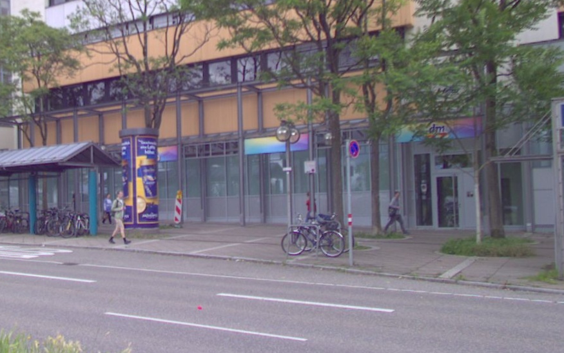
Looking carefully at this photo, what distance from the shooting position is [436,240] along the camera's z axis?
24138mm

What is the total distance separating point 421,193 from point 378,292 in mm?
19892

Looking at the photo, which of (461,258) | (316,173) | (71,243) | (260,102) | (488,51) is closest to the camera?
(461,258)

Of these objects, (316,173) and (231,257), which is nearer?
(231,257)

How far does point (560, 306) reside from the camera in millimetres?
11382

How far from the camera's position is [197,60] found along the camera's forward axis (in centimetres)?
3388

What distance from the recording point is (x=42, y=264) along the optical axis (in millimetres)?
16780

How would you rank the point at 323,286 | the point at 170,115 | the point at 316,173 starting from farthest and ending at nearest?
the point at 170,115 → the point at 316,173 → the point at 323,286

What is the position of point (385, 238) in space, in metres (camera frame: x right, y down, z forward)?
(3.59, 2.19, 24.61)

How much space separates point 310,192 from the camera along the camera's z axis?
31469 millimetres

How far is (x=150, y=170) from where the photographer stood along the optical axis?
2473cm

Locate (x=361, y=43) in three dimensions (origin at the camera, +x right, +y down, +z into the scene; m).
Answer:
(2.29, -3.93, 20.64)

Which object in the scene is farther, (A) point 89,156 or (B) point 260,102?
(B) point 260,102

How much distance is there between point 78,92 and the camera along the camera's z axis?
137 ft

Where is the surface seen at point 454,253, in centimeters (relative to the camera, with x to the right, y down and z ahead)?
(456, 208, 1908)

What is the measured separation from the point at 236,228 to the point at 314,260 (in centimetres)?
1240

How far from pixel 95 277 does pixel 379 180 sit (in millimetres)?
13773

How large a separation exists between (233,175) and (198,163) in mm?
2061

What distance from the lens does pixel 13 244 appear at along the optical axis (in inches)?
891

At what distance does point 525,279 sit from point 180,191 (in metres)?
19.7

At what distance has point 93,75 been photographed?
120 feet

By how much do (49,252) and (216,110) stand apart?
48.8ft

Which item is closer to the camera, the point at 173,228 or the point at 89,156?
the point at 89,156
